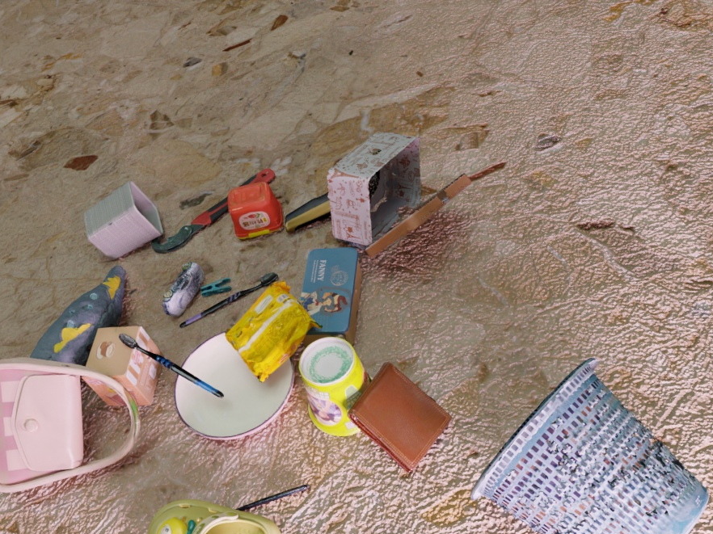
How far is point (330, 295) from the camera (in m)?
1.16
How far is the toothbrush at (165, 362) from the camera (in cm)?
112.0
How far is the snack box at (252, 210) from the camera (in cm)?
133.9
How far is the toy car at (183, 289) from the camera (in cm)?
127.9
